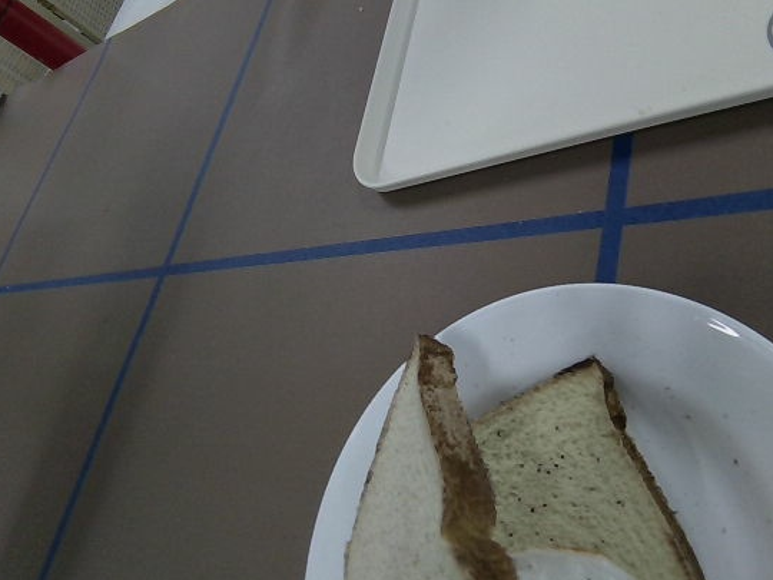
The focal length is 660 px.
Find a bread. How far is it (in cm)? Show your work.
Location: (571, 480)
Edges: (518, 551), (656, 486)
Span in the image = sqrt((656 - 518)^2 + (551 - 486)^2) = 153 px
Real span ≈ 5.0 cm
Distance = focal length * real span / span in the image = 660 * 5.0 / 153 = 21.6 cm
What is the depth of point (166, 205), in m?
0.524
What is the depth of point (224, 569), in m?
0.325
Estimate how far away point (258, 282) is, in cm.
40.3
